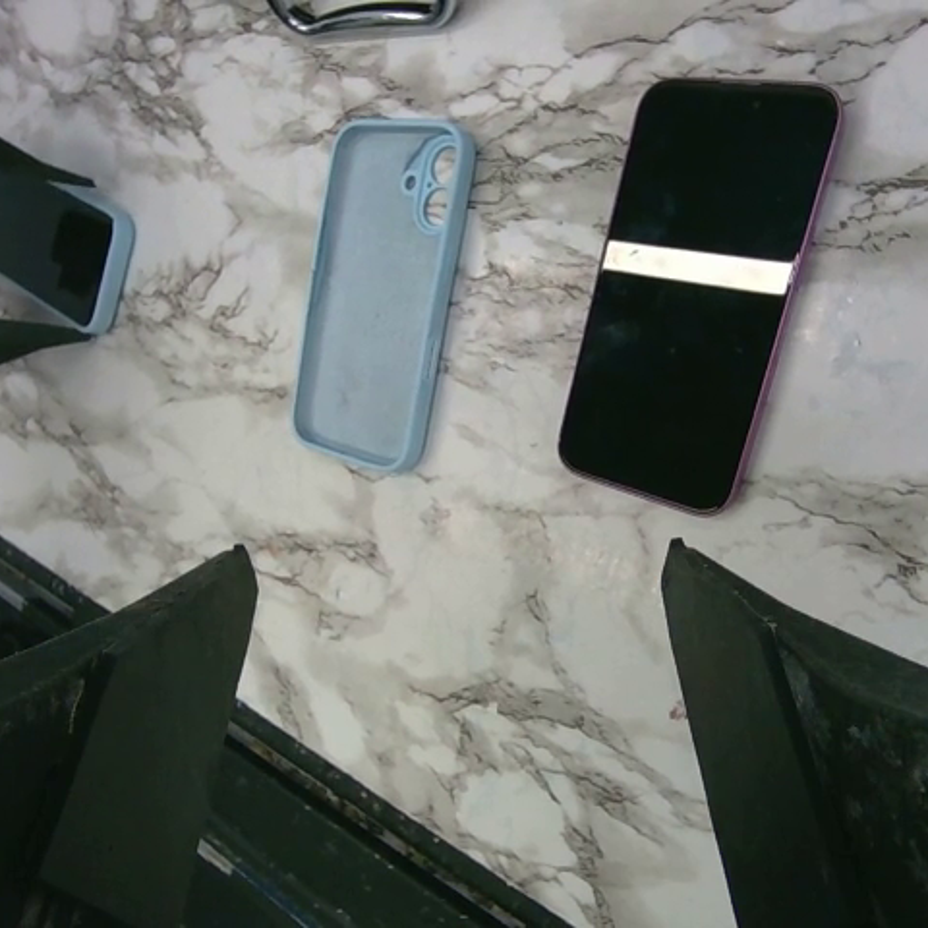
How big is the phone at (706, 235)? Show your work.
True span ~ 14.4 cm
Edge pixels: (636, 492), (748, 82)
Span in the image = sqrt((748 - 636)**2 + (492 - 82)**2) = 425 px
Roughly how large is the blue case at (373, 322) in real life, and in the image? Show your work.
True span ~ 15.2 cm
Edge pixels: (348, 462), (411, 120)
Span in the image = sqrt((411 - 348)**2 + (462 - 120)**2) = 348 px
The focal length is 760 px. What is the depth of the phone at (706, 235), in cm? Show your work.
Depth = focal length * true span / span in the image = 760 * 14.4 / 425 = 25.8 cm
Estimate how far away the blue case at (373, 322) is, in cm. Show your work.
Depth = focal length * true span / span in the image = 760 * 15.2 / 348 = 33.2 cm
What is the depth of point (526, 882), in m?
0.322
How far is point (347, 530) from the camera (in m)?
0.365
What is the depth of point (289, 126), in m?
0.372
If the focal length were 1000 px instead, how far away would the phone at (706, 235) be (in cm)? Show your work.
Depth = focal length * true span / span in the image = 1000 * 14.4 / 425 = 33.9 cm
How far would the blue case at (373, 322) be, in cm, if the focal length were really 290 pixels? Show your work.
Depth = focal length * true span / span in the image = 290 * 15.2 / 348 = 12.7 cm
